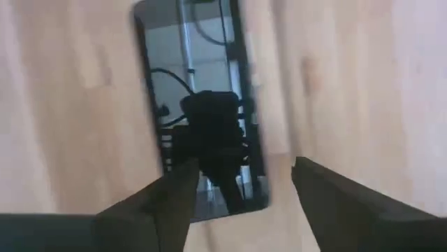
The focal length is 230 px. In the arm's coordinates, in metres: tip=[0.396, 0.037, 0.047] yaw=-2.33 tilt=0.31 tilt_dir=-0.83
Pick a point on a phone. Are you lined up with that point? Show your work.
Phone: pixel (199, 105)
Spot straight below the gripper: (239, 151)
Error right in the picture ≈ -0.026 m
Error up in the picture ≈ 0.030 m
Picture right, in the arm's axes = (cos(yaw), sin(yaw)) = (cos(-2.33), sin(-2.33)) = (-0.688, -0.725)
Picture up, in the arm's axes = (-sin(yaw), cos(yaw)) = (0.725, -0.688)
Move = error right · picture right + error up · picture up = -0.026 · (-0.688, -0.725) + 0.030 · (0.725, -0.688) = (0.040, -0.002) m
Target = tip + move = (0.396, 0.037) + (0.040, -0.002) = (0.436, 0.035) m
Distance to move = √(0.040² + (-0.002)²) = 0.040 m
Lined up (within 0.02 m)? 0.040 ≥ 0.02, so no
